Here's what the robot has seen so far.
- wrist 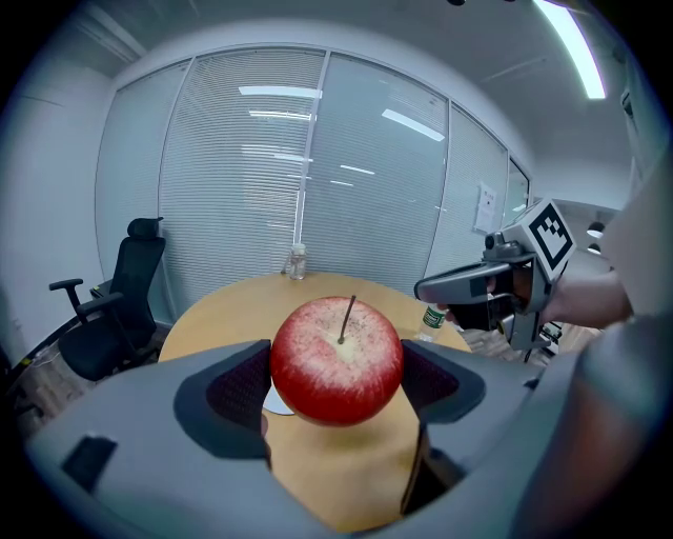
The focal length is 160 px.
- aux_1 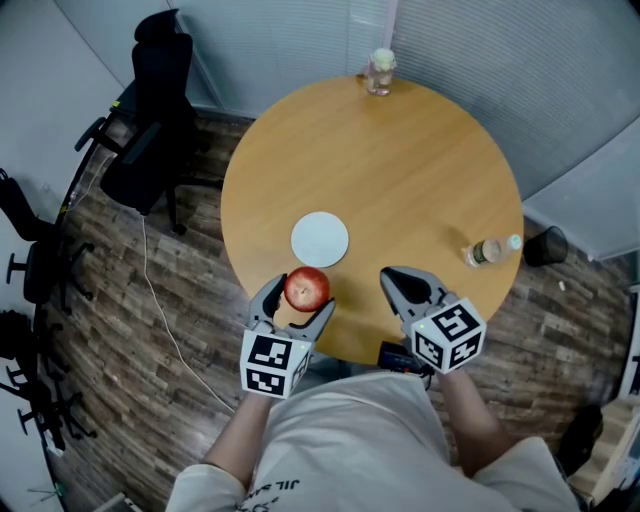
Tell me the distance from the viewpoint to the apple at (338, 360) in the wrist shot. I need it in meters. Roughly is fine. Approx. 0.06 m.
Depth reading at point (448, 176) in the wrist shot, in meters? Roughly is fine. Approx. 1.03 m.
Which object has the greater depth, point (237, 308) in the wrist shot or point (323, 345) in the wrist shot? Point (237, 308) in the wrist shot.
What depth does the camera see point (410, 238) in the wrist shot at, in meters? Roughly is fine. Approx. 1.13 m.
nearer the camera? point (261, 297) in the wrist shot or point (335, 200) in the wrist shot Point (261, 297) in the wrist shot.
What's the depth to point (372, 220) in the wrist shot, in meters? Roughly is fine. Approx. 1.03 m.
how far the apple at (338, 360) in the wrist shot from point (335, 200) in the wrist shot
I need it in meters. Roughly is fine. Approx. 1.01 m.
